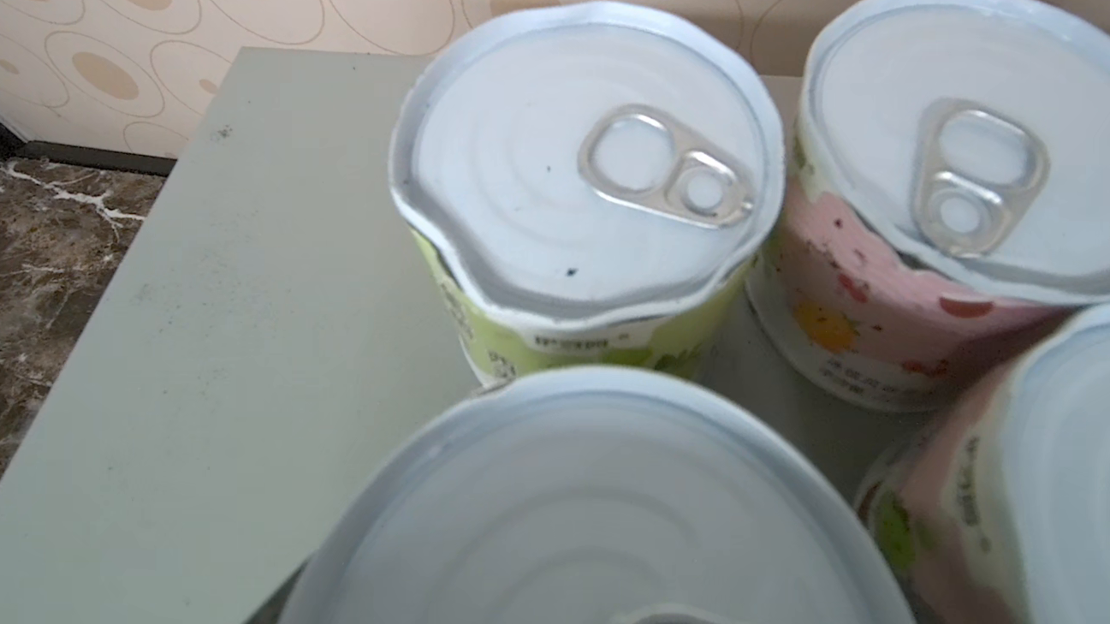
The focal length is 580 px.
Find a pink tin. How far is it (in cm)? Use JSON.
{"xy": [1006, 153], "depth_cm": 10.8}
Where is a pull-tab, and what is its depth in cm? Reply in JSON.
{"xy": [664, 177], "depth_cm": 10.1}
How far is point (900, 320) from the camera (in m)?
0.111
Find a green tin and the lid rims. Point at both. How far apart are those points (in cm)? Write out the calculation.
Green tin: pixel (577, 199), depth ≈ 10.1 cm
Lid rims: pixel (572, 310), depth ≈ 9.2 cm
Offset in the image plane ≈ 1.7 cm
Depth offset = 10.1 − 9.2 = 0.9 cm
Distance = √(offset in the image plane² + depth offset²) = √(1.7² + 0.9²) = 1.9 cm
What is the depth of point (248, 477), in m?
0.138
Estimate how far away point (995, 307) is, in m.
0.098
